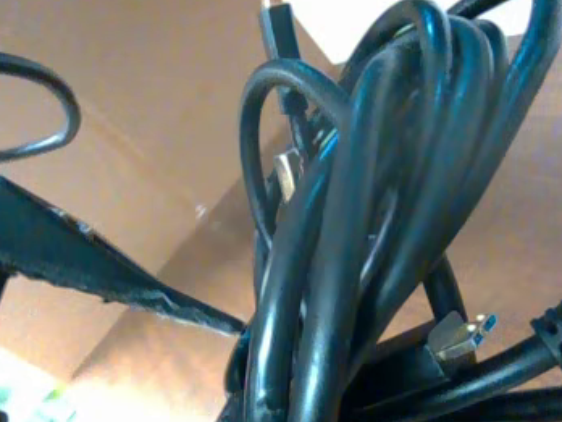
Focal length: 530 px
point (325, 277) z-depth ... 75 mm
farther object (point (411, 270) | point (33, 5)) ... Point (33, 5)
Euclidean distance point (411, 270) to point (328, 304) ... 20 mm
